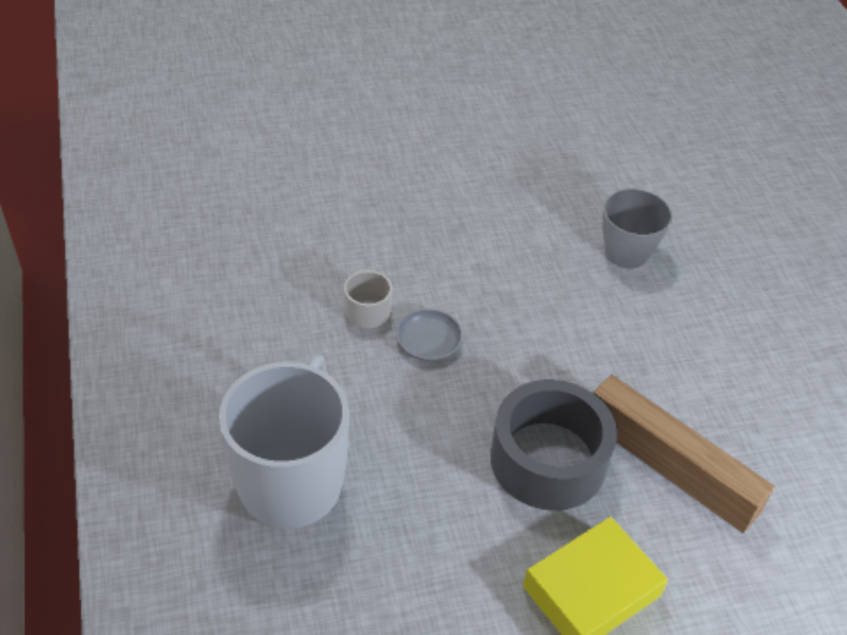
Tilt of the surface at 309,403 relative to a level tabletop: 88°
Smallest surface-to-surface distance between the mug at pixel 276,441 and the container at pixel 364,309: 0.097 m
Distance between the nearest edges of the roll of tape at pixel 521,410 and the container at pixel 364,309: 0.155 m
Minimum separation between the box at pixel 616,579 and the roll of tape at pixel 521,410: 0.031 m
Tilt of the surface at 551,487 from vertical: 0°
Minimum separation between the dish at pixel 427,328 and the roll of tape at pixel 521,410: 0.083 m
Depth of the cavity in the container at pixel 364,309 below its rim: 0.030 m
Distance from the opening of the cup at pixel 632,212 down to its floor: 0.055 m
